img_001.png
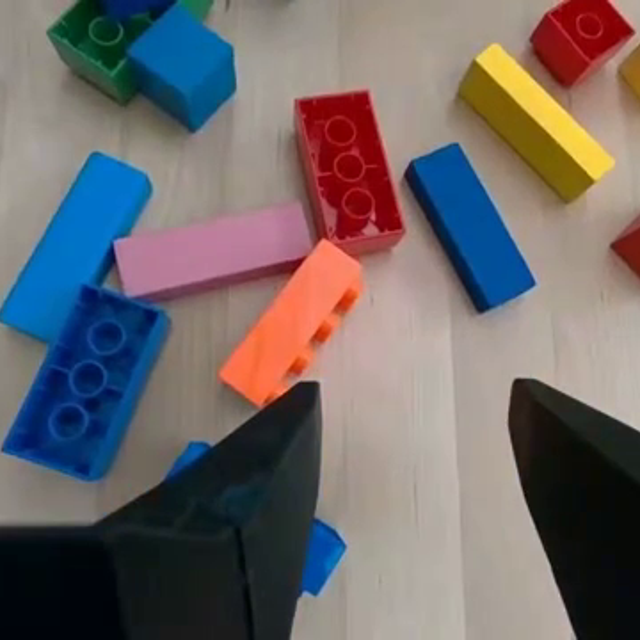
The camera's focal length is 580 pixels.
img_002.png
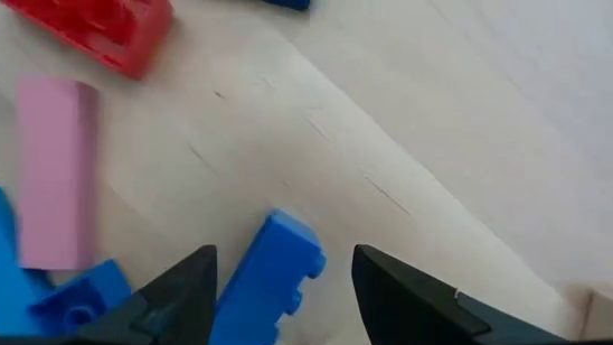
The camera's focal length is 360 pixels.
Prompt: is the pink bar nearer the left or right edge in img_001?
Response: left

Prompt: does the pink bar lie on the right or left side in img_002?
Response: left

